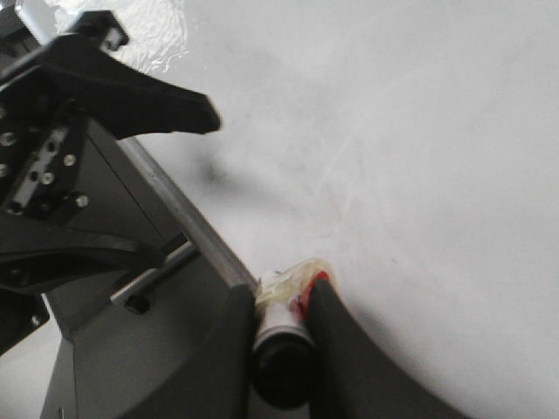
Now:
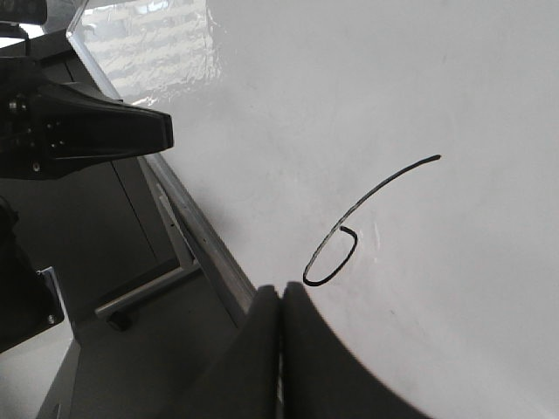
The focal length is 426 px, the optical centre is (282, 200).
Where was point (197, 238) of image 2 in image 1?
[170, 208]
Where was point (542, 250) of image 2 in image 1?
out of view
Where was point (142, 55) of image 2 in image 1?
hidden
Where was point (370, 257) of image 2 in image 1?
[360, 198]
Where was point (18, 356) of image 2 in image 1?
[7, 361]
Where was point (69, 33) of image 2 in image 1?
[18, 7]
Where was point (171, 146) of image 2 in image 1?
moved
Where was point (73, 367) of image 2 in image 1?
[68, 364]
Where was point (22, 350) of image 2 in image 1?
[10, 354]
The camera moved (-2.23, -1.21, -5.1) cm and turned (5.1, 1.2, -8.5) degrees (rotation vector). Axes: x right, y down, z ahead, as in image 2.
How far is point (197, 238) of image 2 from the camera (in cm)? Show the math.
In image 1: (170, 208)
Lens distortion: small
Without the rotation = (170, 208) rotated by (-5.1, -1.2, 8.5) degrees = (157, 229)
Parallax in x = 157 - 197 = -40 px
Pixels from centre = 157 - 282 = -125 px
Depth = (focal length × move right - pixels from centre × move ahead) / parallax = (426 × (-2.23) - (-125) × (-5.1)) / (-40) = (-949.98 - 637.5) / (-40) = -1587.48 / (-40) = 39.7 cm
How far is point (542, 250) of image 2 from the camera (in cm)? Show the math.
In image 1: out of view, so can't triangulate
Depth ≈ 21.5 cm
